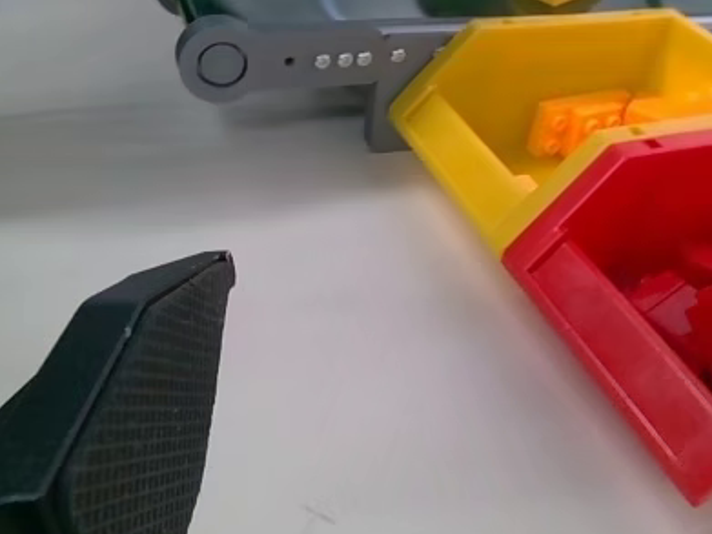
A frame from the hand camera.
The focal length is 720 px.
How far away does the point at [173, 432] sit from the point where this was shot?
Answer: Roughly 8.1 cm.
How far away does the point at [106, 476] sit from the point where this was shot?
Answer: Roughly 6.6 cm.
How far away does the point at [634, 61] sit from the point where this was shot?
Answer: Roughly 39.9 cm.
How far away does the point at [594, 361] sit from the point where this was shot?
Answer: Roughly 25.1 cm.
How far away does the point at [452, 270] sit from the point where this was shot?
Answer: Roughly 32.0 cm.
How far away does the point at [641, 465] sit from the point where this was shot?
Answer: Roughly 24.8 cm.
